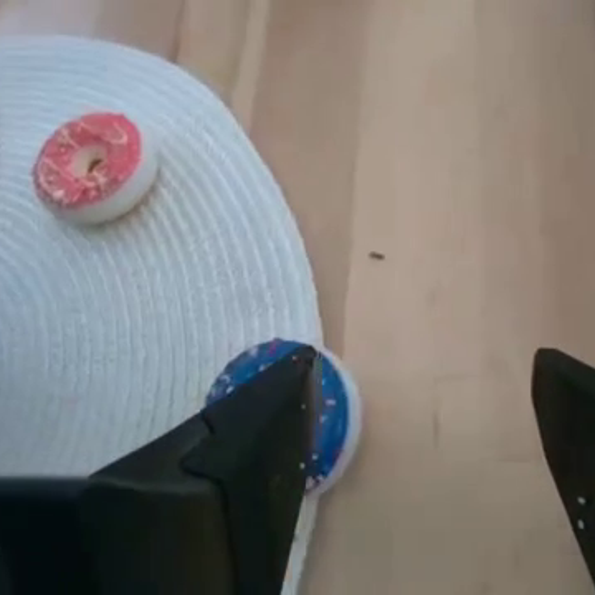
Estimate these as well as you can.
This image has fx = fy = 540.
Nudge the pink donut at pixel x=93, y=162 a little rightward in the picture: are the blue donut at pixel x=333, y=420 and the pink donut at pixel x=93, y=162 then further apart or closer together?
closer together
If this camera image were flipped horizontally twice, which side of the pink donut at pixel x=93, y=162 would the blue donut at pixel x=333, y=420 be on: left or right?
right
